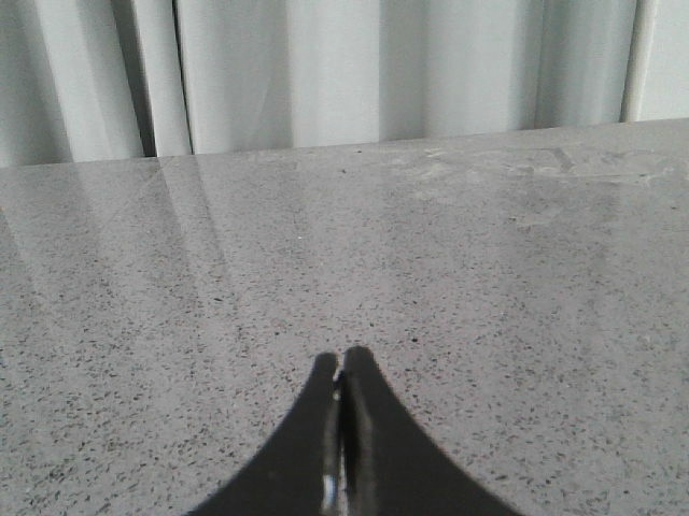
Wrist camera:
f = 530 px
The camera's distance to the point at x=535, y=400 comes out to 23 cm.
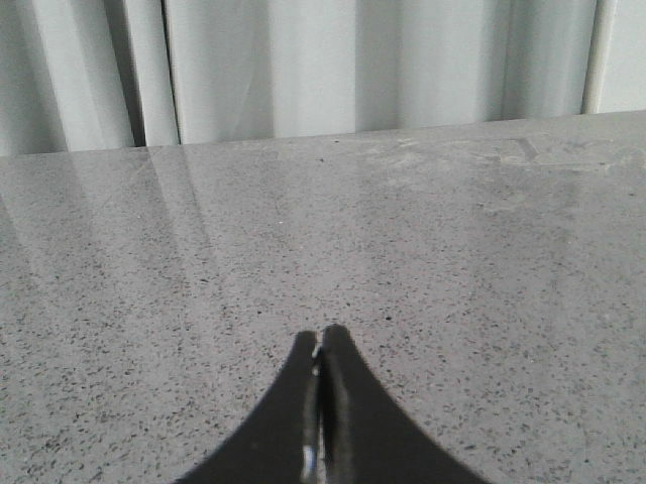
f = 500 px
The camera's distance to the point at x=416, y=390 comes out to 23 cm.
